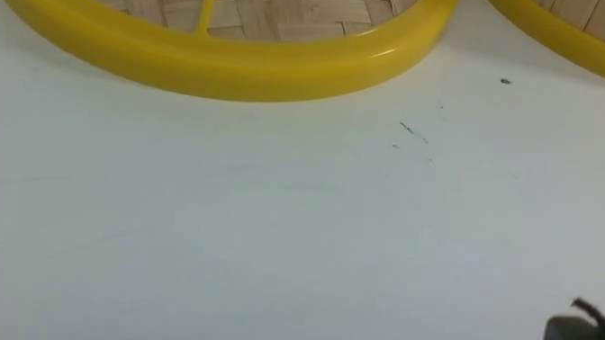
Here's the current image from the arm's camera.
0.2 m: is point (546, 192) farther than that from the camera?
Yep
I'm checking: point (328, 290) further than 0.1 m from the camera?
Yep
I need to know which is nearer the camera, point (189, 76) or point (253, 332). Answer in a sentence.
Comparing how far point (189, 76) and point (253, 332) are from the camera, the nearer is point (253, 332).
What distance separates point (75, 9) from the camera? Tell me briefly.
Point (75, 9) has a depth from the camera of 0.310 m.
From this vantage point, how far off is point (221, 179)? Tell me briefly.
The camera sees point (221, 179) at a depth of 0.285 m.
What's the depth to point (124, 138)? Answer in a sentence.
The distance between the camera and point (124, 138) comes out to 0.291 m.
